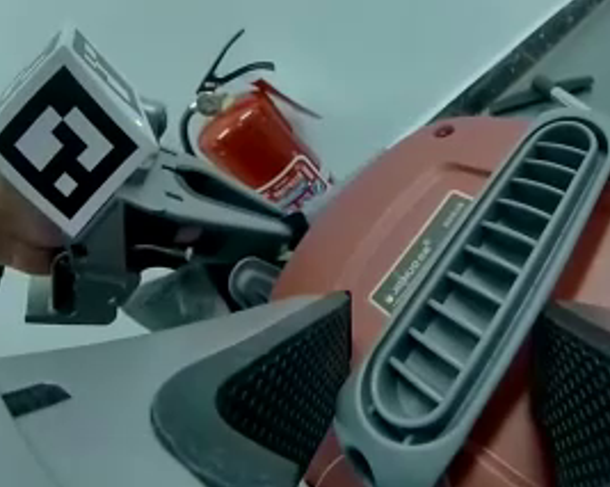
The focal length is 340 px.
How far away from the viewer does the grey ribbed handle at column 483, row 241 sit? (in centimetres) Format: JSON
=> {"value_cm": 9.6}
Could you check if the surface at column 129, row 124 is closer to the camera than 30 centimetres? Format: JSON
=> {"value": true}
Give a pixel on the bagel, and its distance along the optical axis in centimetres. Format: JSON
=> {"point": null, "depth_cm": null}
If you stretched a string from the surface at column 314, row 314 straight to the surface at column 314, row 37, how long would it be? (in centimetres) Format: JSON
=> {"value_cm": 57.5}
